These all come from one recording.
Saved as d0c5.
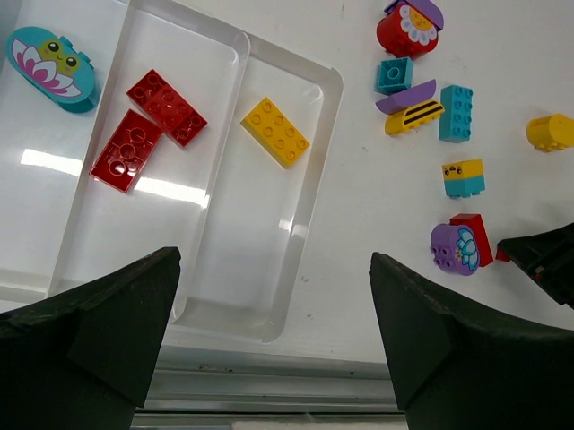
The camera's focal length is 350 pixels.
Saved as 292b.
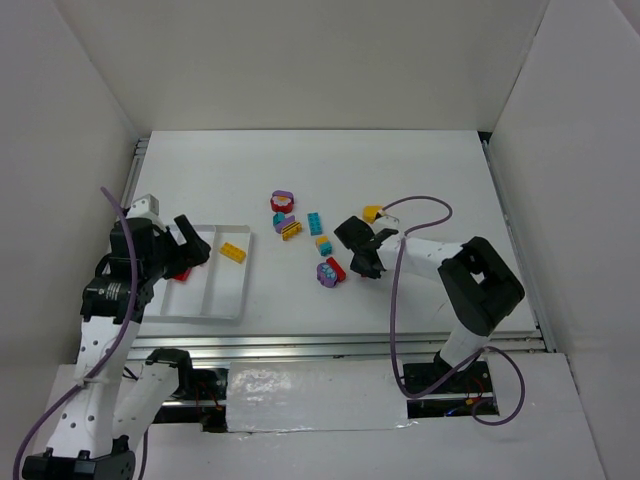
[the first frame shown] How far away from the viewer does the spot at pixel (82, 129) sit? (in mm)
297
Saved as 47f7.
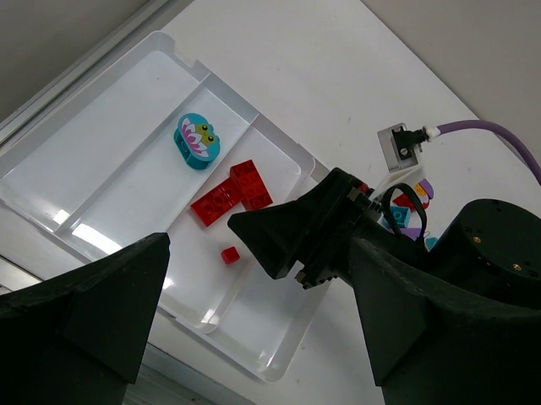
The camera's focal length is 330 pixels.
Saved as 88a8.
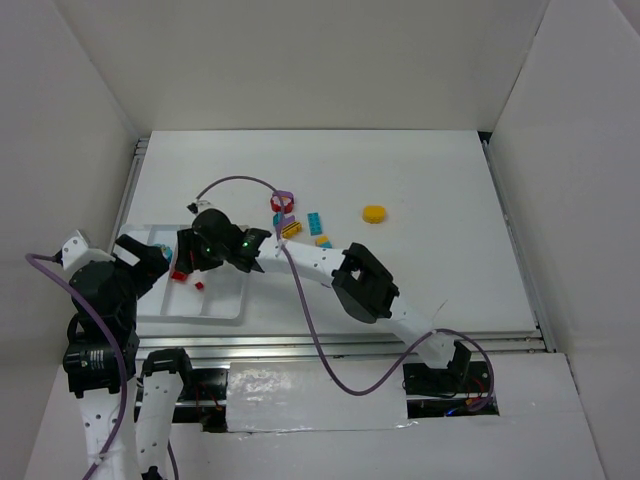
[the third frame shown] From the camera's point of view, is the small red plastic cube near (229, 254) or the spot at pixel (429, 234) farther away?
spot at pixel (429, 234)
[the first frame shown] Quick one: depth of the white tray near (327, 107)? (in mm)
363
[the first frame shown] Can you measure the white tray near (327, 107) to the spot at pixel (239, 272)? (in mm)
191
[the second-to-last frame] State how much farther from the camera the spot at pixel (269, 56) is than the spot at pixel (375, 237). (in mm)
256
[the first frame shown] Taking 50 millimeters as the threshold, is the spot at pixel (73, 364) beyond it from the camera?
yes
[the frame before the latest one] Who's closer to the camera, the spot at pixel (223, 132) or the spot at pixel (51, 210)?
spot at pixel (51, 210)
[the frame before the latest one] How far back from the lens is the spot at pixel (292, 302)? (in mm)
426
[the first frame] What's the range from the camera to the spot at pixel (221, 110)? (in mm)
338
